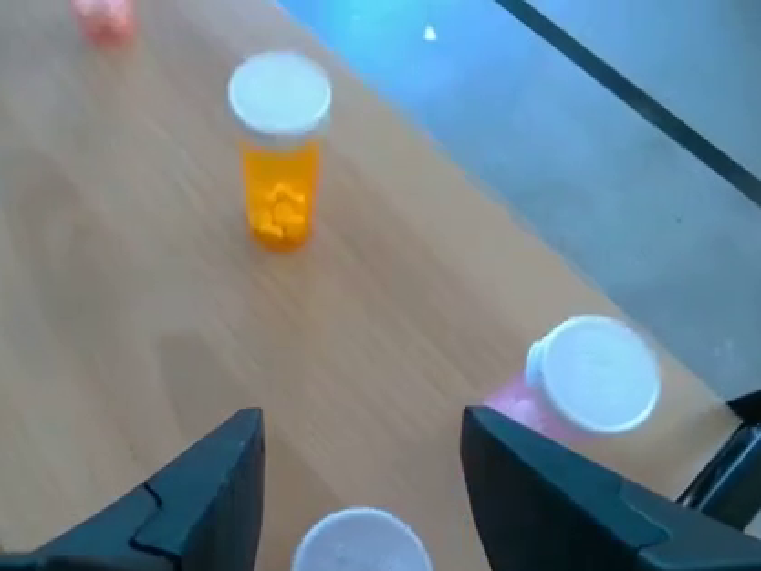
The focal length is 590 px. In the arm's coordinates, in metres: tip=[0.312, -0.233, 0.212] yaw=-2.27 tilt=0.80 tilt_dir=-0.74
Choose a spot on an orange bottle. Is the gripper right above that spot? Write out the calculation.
Orange bottle: pixel (280, 155)
Going straight down, the gripper lands at: (341, 495)
Gap right in the image ≈ -0.020 m
Gap up in the image ≈ 0.076 m
Image right, in the arm's axes = (cos(yaw), sin(yaw)) = (cos(-2.27), sin(-2.27)) = (-0.644, -0.765)
Image up, in the arm's axes = (-sin(yaw), cos(yaw)) = (0.765, -0.644)
Move = gap right × image right + gap up × image up = -0.020 × (-0.644, -0.765) + 0.076 × (0.765, -0.644) = (0.071, -0.034) m
Target = tip + move = (0.312, -0.233) + (0.071, -0.034) = (0.383, -0.267) m
Length of the move = √(0.071² + (-0.034)²) = 0.079 m
Lined up (within 0.02 m)? 0.079 ≥ 0.02, so no
